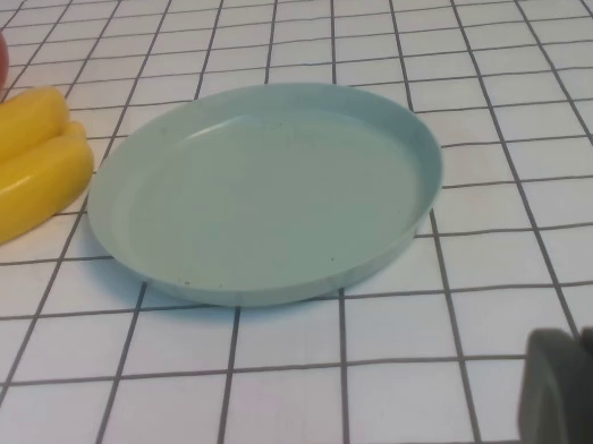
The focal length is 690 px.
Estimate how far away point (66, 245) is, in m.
0.373
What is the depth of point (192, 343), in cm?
30.9
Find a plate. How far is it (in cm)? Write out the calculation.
Location: (259, 195)
Endpoints: (90, 220), (440, 170)
Span in the image = sqrt((440 - 90)^2 + (220 - 170)^2) = 354 px
Actual span: about 18.7 cm
Depth = focal length * actual span / span in the image = 690 * 18.7 / 354 = 36.4 cm
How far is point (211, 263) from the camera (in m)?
0.346
